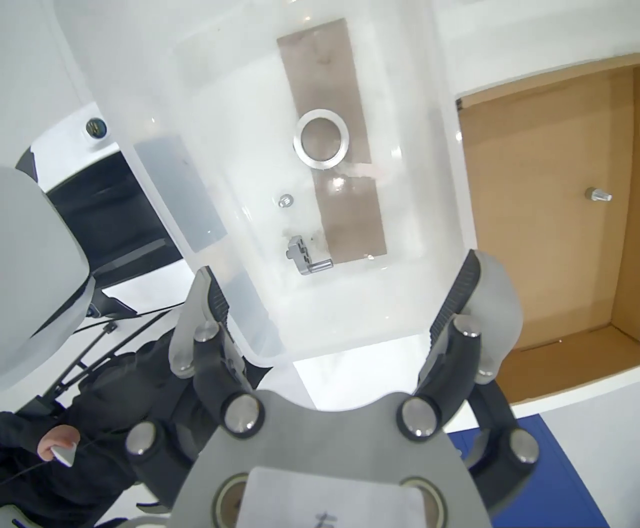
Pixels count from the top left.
Determine the additional camera distance of the bracket at (302, 253) over the spot at (217, 394).
The gap is 7.2 in.
Would the spot at (91, 458) be more than 9.9 in from the camera in this shot? Yes or no?
yes
Find the depth of the small stud at (285, 200).
Roughly 9.5 in.
